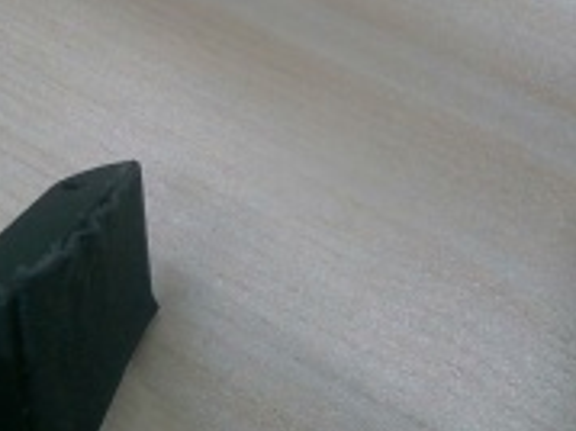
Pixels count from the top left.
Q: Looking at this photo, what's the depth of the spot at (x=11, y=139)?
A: 12.3 cm.
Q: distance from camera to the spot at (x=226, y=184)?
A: 11.7 cm.
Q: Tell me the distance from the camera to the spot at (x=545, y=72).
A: 12.2 cm.
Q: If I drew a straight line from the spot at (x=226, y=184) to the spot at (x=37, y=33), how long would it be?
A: 5.0 cm.
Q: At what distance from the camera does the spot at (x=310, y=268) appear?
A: 11.0 cm.
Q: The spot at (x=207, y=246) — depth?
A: 11.3 cm.
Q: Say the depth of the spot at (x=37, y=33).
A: 13.2 cm.
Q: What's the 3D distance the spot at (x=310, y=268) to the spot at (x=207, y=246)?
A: 1.7 cm.
